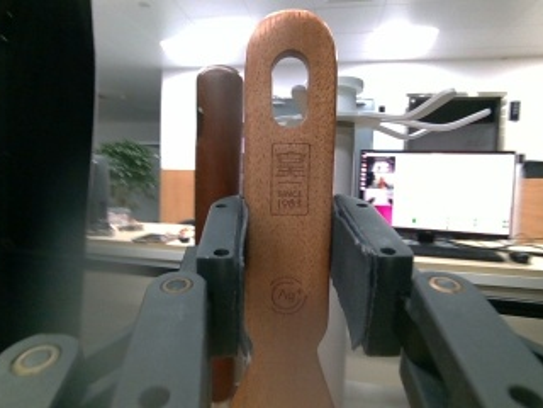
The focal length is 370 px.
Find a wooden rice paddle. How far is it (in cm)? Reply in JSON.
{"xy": [287, 152], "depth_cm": 9.3}
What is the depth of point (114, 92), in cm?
508.8
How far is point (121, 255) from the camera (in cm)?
133.4
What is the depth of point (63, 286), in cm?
130.1
